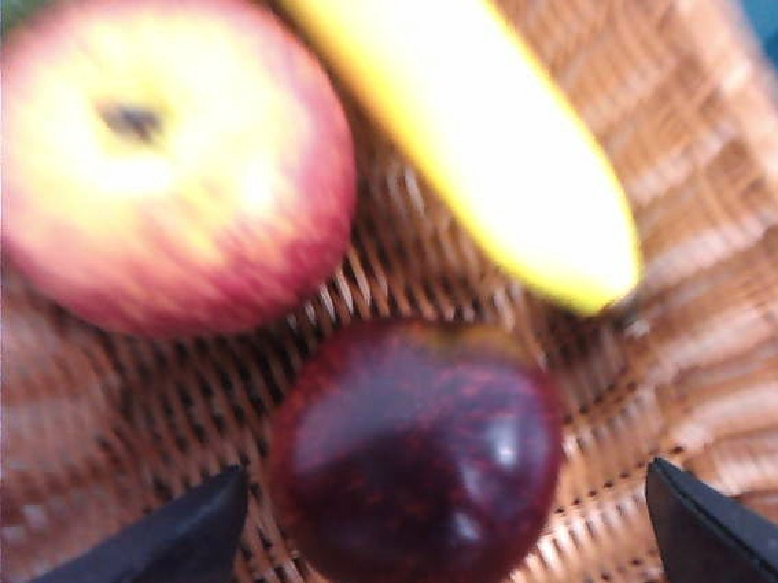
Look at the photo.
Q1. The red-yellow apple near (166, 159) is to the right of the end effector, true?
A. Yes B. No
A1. B

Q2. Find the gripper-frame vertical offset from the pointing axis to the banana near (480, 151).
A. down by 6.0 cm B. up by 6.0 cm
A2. B

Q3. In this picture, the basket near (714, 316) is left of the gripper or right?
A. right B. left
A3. A

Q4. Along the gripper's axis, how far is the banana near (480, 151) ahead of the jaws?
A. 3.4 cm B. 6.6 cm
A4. A

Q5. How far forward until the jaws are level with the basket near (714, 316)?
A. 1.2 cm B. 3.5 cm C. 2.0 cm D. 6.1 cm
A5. B

